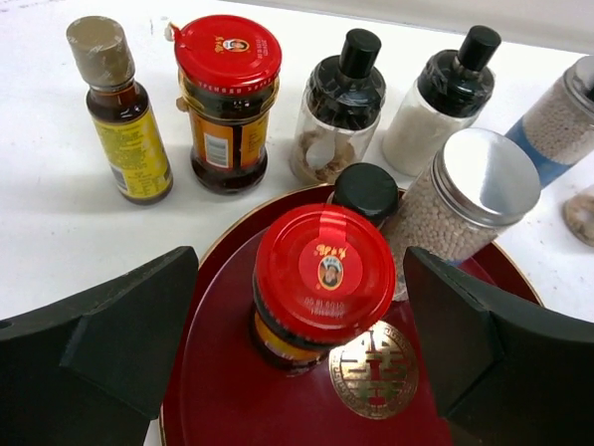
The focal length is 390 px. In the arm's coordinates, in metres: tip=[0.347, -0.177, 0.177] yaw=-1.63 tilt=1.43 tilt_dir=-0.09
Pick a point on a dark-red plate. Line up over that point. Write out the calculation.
Dark-red plate: pixel (214, 365)
Spot straight below the gripper: (287, 280)
Offset right in the picture ~ -0.029 m
Offset up in the picture ~ -0.014 m
Picture right, in the arm's axes = (cos(yaw), sin(yaw)) = (cos(-1.63), sin(-1.63)) = (-0.059, -0.998)
Picture up, in the arm's axes = (-sin(yaw), cos(yaw)) = (0.998, -0.059)
Move = offset right * picture right + offset up * picture up = -0.029 * (-0.059, -0.998) + (-0.014) * (0.998, -0.059) = (-0.012, 0.030) m
New position = tip + move = (0.347, -0.177) + (-0.012, 0.030) = (0.335, -0.147) m
Distance to move = sqrt((-0.012)**2 + 0.030**2) = 0.032 m
Lined up to begin with (within 0.02 m)? 0.032 >= 0.02, so no
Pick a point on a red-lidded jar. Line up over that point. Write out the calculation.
Red-lidded jar: pixel (323, 271)
Spot straight below the gripper: (287, 280)
Offset right in the picture ~ 0.017 m
Offset up in the picture ~ 0.006 m
Picture right, in the arm's axes = (cos(yaw), sin(yaw)) = (cos(-1.63), sin(-1.63)) = (-0.059, -0.998)
Picture up, in the arm's axes = (-sin(yaw), cos(yaw)) = (0.998, -0.059)
Move = offset right * picture right + offset up * picture up = 0.017 * (-0.059, -0.998) + 0.006 * (0.998, -0.059) = (0.005, -0.017) m
New position = tip + move = (0.347, -0.177) + (0.005, -0.017) = (0.352, -0.194) m
Distance to move = sqrt(0.005**2 + (-0.017)**2) = 0.018 m
Lined up to begin with (within 0.02 m)? 0.018 < 0.02, so yes
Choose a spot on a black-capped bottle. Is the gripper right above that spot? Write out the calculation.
Black-capped bottle: pixel (365, 188)
Spot straight below the gripper: (287, 280)
Offset right in the picture ~ 0.051 m
Offset up in the picture ~ 0.073 m
Picture right, in the arm's axes = (cos(yaw), sin(yaw)) = (cos(-1.63), sin(-1.63)) = (-0.059, -0.998)
Picture up, in the arm's axes = (-sin(yaw), cos(yaw)) = (0.998, -0.059)
Move = offset right * picture right + offset up * picture up = 0.051 * (-0.059, -0.998) + 0.073 * (0.998, -0.059) = (0.070, -0.055) m
New position = tip + move = (0.347, -0.177) + (0.070, -0.055) = (0.417, -0.232) m
Distance to move = sqrt(0.070**2 + (-0.055)**2) = 0.089 m
Lined up (within 0.02 m)? 0.089 >= 0.02, so no
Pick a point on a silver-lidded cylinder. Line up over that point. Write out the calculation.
Silver-lidded cylinder: pixel (469, 196)
Spot straight below the gripper: (287, 280)
Offset right in the picture ~ 0.089 m
Offset up in the picture ~ 0.044 m
Picture right, in the arm's axes = (cos(yaw), sin(yaw)) = (cos(-1.63), sin(-1.63)) = (-0.059, -0.998)
Picture up, in the arm's axes = (-sin(yaw), cos(yaw)) = (0.998, -0.059)
Move = offset right * picture right + offset up * picture up = 0.089 * (-0.059, -0.998) + 0.044 * (0.998, -0.059) = (0.039, -0.091) m
New position = tip + move = (0.347, -0.177) + (0.039, -0.091) = (0.386, -0.268) m
Distance to move = sqrt(0.039**2 + (-0.091)**2) = 0.099 m
Lined up to begin with (within 0.02 m)? 0.099 >= 0.02, so no
